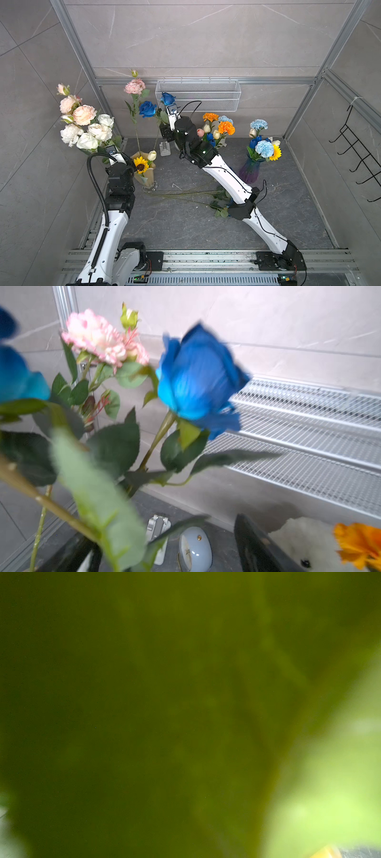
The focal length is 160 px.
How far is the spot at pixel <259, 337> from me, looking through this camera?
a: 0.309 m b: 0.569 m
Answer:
a: 0.309 m
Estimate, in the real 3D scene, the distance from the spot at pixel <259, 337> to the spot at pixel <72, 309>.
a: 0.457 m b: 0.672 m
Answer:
a: 0.457 m
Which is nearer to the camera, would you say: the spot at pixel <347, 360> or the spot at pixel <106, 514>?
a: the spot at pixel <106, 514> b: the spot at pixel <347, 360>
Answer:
a: the spot at pixel <106, 514>
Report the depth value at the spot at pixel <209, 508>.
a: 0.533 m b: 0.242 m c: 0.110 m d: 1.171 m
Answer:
a: 0.533 m
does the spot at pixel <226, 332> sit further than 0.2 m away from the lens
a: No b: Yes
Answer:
b: Yes
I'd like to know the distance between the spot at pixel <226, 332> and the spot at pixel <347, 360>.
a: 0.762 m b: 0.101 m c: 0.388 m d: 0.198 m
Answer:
d: 0.198 m
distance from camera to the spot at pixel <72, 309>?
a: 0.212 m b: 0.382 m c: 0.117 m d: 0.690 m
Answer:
b: 0.382 m
